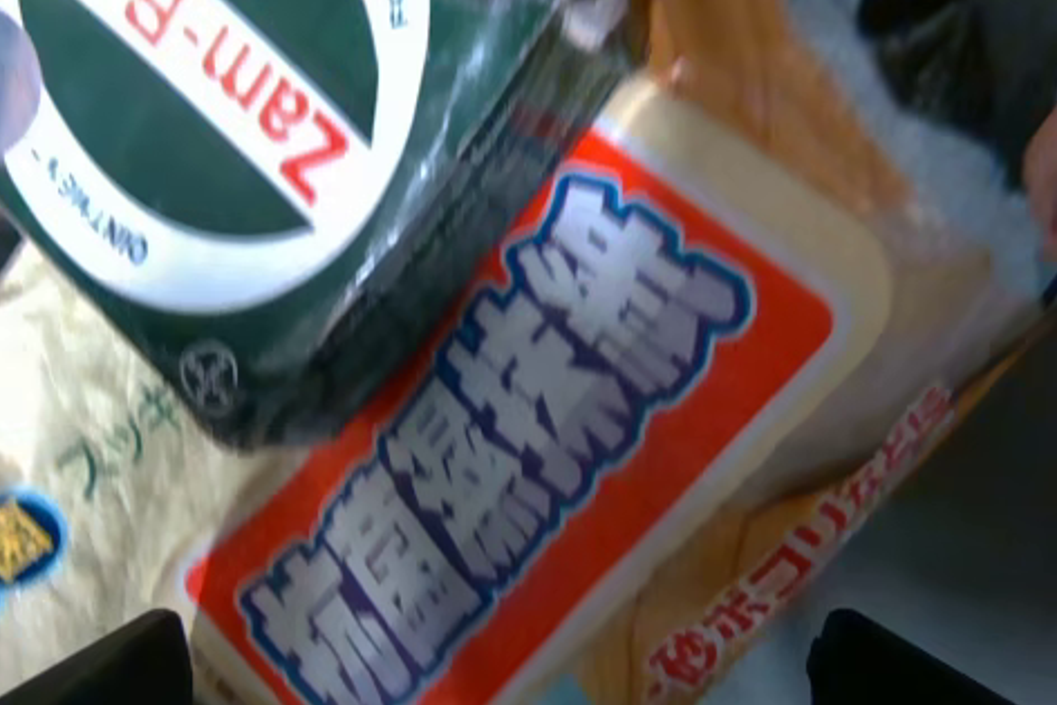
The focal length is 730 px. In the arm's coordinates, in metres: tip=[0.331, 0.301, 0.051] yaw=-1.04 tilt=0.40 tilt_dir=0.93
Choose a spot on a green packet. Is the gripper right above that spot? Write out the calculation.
Green packet: at (267, 157)
Spot straight below the gripper: (486, 654)
Offset right in the picture ≈ -0.022 m
Offset up in the picture ≈ 0.060 m
Picture right, in the arm's axes = (cos(yaw), sin(yaw)) = (cos(-1.04), sin(-1.04)) = (0.506, -0.862)
Picture up, in the arm's axes = (-sin(yaw), cos(yaw)) = (0.862, 0.506)
Move = offset right × picture right + offset up × picture up = -0.022 × (0.506, -0.862) + 0.060 × (0.862, 0.506) = (0.041, 0.049) m
Goal = tip + move = (0.331, 0.301) + (0.041, 0.049) = (0.372, 0.350) m
Length of the move = √(0.041² + 0.049²) = 0.064 m
Lined up (within 0.02 m)? 0.064 ≥ 0.02, so no
